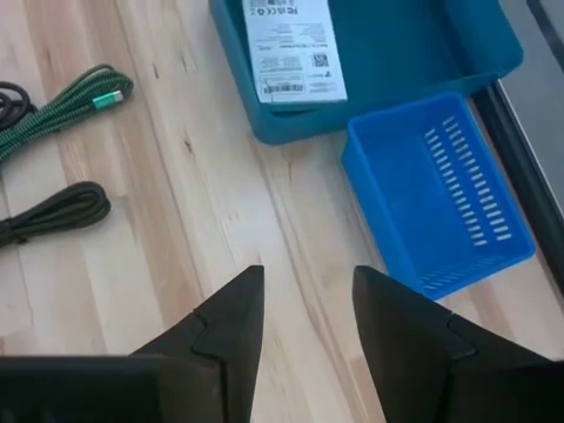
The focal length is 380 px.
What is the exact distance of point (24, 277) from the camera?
0.279 m

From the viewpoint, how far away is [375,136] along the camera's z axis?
1.128ft

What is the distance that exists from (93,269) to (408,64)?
36.0cm

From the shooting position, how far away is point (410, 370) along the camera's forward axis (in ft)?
0.236

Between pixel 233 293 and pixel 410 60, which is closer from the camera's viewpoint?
pixel 233 293

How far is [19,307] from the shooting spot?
274 millimetres

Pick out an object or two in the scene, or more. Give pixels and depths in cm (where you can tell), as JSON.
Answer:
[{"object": "green braided cable", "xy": [27, 122]}, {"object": "black cable", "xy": [8, 223]}, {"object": "blue slotted basket", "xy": [449, 194], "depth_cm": 36.4}]

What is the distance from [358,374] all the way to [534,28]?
1994 mm

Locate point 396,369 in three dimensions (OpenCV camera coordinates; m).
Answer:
(0.024, 0.033, 0.078)

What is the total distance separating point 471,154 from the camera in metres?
0.337

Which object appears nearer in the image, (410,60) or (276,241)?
(276,241)

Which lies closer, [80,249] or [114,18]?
[80,249]

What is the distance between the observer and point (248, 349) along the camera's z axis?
0.077 metres

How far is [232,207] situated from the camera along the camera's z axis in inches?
12.86

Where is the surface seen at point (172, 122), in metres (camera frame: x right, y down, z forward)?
(-0.097, -0.078, 0.334)

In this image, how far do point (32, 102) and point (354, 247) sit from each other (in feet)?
0.988

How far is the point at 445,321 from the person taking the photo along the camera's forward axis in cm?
7.1

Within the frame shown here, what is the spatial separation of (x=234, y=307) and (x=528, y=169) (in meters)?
0.398
